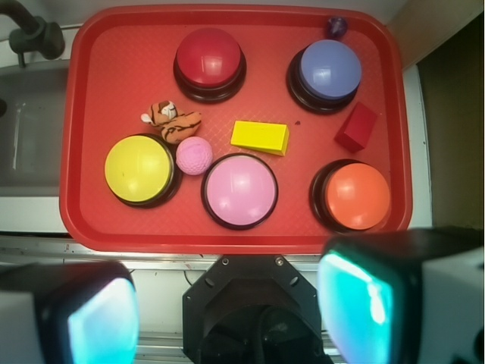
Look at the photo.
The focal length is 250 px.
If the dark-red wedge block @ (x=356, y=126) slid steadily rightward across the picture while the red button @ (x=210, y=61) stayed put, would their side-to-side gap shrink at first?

no

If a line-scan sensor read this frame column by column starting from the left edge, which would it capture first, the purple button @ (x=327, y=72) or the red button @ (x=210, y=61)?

the red button

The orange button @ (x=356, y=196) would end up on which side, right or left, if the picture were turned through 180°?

left

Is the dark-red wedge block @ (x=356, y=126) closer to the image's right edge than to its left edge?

yes

